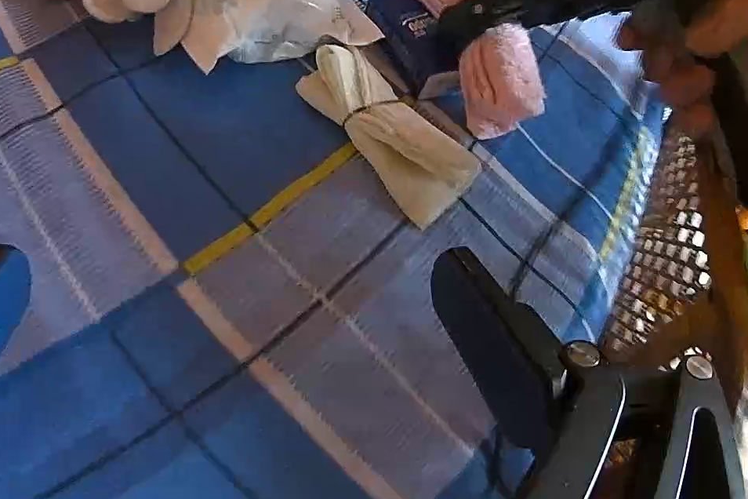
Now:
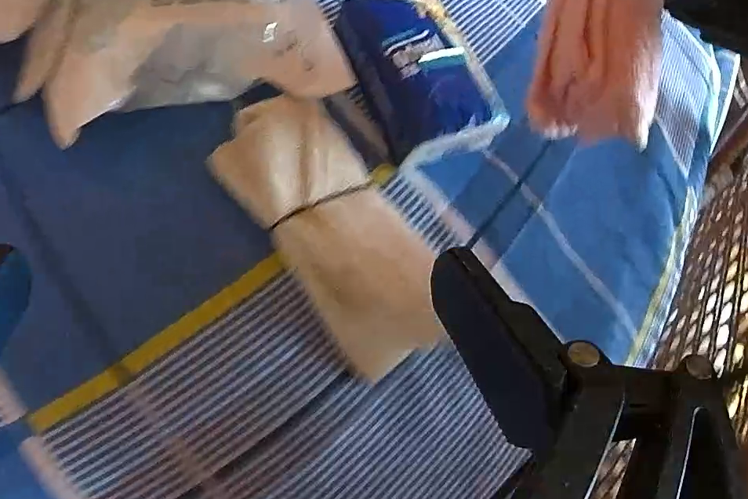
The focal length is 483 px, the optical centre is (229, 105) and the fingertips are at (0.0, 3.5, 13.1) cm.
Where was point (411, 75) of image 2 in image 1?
[421, 36]
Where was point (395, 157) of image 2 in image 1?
[416, 88]
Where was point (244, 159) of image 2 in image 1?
[320, 82]
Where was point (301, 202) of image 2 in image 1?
[361, 104]
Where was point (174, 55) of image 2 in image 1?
[271, 19]
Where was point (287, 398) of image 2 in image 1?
[367, 239]
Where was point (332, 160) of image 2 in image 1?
[377, 82]
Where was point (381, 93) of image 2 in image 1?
[402, 49]
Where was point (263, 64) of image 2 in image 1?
[325, 27]
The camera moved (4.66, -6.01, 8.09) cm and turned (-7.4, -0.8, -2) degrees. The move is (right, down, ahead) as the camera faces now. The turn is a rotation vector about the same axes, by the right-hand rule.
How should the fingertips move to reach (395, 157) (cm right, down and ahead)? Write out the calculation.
In image 1: (416, 88)
Lens distortion: small
With the camera's turn undone = (416, 88) rotated by (7.4, 0.8, 2) degrees = (428, 31)
Disparity in y = 31 - 157 = -126 px
Pixels from centre = 31 - 105 = -74 px
Depth = (focal length · move down - pixels from centre · move ahead) / disparity = (483 · (-6.01) - (-74) · 8.09) / (-126) = (-2902.83 - (-598.66)) / (-126) = -2304.17 / (-126) = 18.3 cm
Right of the camera ≈ 6.6 cm
Down from the camera ≈ 2.1 cm
From the fingertips = (right, down, depth) - fingertips = (6.6, 2.1, 18.3) - (0.0, 3.5, 13.1) = (6.6, -1.4, 5.2) cm
Is that point where the fingertips would close? no
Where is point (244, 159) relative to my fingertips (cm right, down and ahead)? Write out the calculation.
In image 1: (320, 82)
Lens distortion: small
With the camera's turn undone = (320, 82) rotated by (7.4, 0.8, 2) degrees = (330, 22)
Disparity in y = 22 - 159 = -137 px
Pixels from centre = 22 - 105 = -83 px
Depth = (focal length · move down - pixels from centre · move ahead) / disparity = (483 · (-6.01) - (-83) · 8.09) / (-137) = (-2902.83 - (-671.47)) / (-137) = -2231.36 / (-137) = 16.3 cm
Right of the camera = (x - centre x) · depth / focal length = (244 - 229) · 16.3 / 483 = 0.5 cm
Down from the camera = (y - centre y) · depth / focal length = (159 - 105) · 16.3 / 483 = 1.8 cm
From the fingertips = (right, down, depth) - fingertips = (0.5, 1.8, 16.3) - (0.0, 3.5, 13.1) = (0.5, -1.7, 3.2) cm
Is that point where the fingertips would close? no
